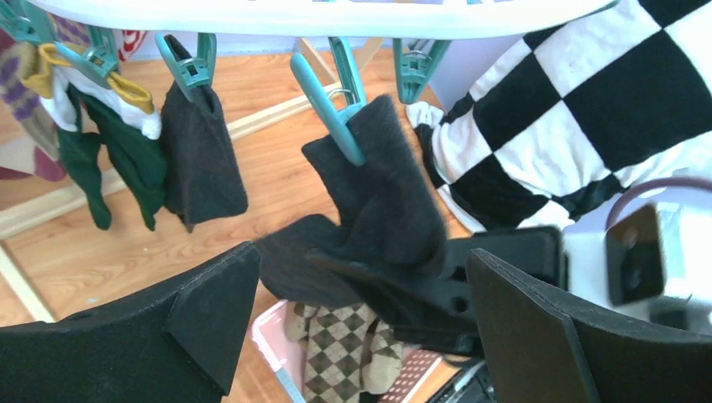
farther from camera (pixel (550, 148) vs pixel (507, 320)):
pixel (550, 148)
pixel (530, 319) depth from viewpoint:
8.9cm
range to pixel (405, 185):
16.6cm
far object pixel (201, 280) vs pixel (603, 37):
pixel (603, 37)
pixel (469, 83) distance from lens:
83.7cm
